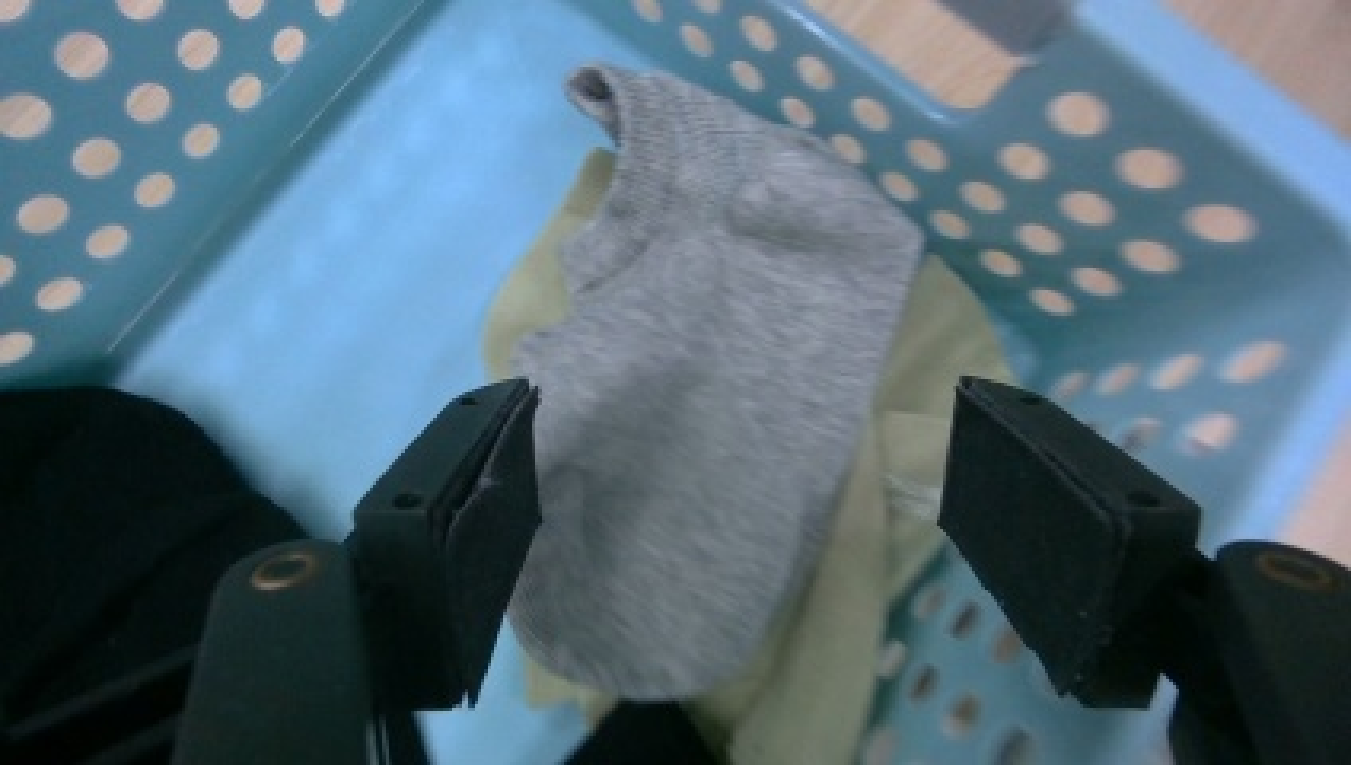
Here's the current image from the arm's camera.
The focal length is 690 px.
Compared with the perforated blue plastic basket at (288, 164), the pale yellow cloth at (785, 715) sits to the right in the photo.
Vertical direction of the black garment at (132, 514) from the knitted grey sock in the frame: down
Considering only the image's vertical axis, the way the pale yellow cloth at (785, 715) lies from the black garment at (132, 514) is down.
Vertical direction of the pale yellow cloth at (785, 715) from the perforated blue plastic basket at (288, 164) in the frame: down
